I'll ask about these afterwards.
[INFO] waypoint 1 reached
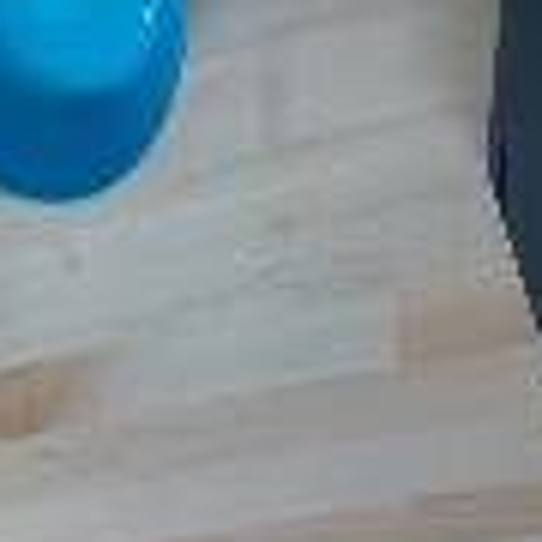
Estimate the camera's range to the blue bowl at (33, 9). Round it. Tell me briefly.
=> The depth is 32 cm.
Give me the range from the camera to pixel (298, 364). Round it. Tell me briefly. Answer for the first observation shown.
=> Somewhere near 41 cm.
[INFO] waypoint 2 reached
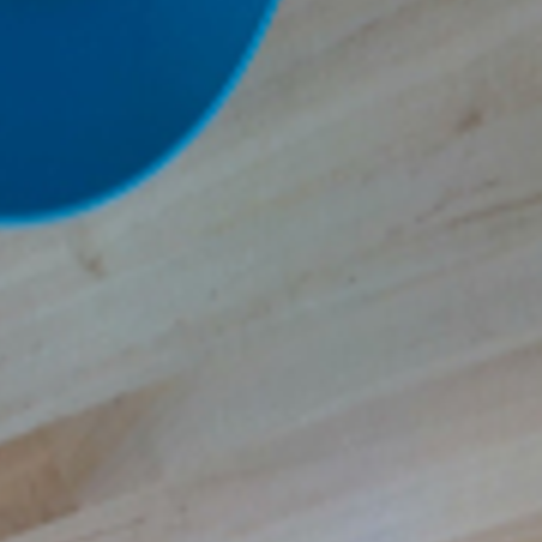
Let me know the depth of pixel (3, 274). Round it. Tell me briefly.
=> It's about 21 cm away.
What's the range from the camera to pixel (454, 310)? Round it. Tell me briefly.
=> Roughly 24 cm.
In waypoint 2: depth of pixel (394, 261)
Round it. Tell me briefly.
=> Pixel (394, 261) sits about 23 cm away.
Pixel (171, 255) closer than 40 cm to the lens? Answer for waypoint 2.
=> Yes
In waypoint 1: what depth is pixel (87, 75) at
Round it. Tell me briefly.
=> About 33 cm from the camera.
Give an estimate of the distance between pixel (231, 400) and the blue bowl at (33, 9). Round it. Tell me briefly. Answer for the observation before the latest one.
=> About 19 cm, straight-line.
